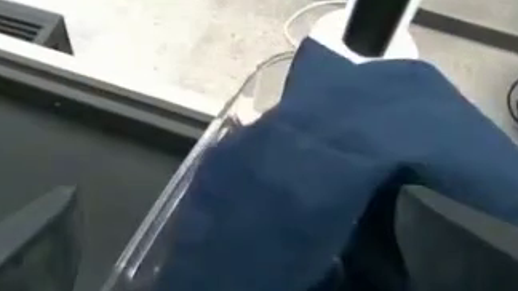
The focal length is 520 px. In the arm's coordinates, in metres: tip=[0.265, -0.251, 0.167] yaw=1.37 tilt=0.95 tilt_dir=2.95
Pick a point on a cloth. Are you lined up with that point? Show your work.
Cloth: at (277, 277)
Where the gripper would land if it went straight down: (239, 287)
Gap right in the image ≈ 0.011 m
Gap up in the image ≈ 0.001 m
Image right, in the arm's axes = (cos(yaw), sin(yaw)) = (cos(1.37), sin(1.37)) = (0.199, 0.980)
Image up, in the arm's axes = (-sin(yaw), cos(yaw)) = (-0.980, 0.199)
Move = gap right × image right + gap up × image up = 0.011 × (0.199, 0.980) + 0.001 × (-0.980, 0.199) = (0.001, 0.011) m
Target = tip + move = (0.265, -0.251) + (0.001, 0.011) = (0.266, -0.240) m
Distance to move = √(0.001² + 0.011²) = 0.011 m
Lined up (within 0.02 m)? 0.011 < 0.02, so yes
